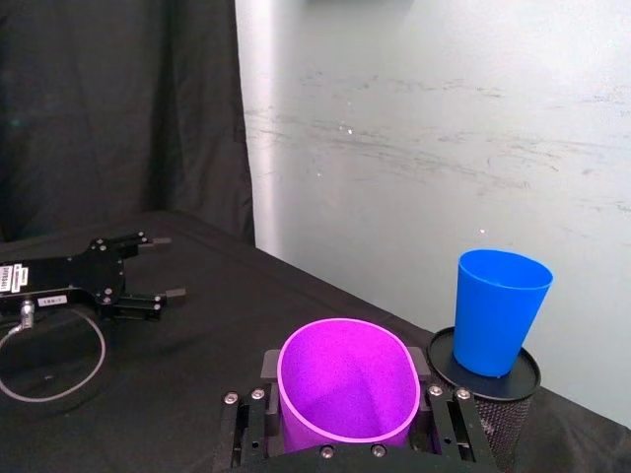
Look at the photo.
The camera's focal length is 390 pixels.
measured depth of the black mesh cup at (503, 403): 10.5 inches
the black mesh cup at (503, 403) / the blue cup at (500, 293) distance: 3.2 inches
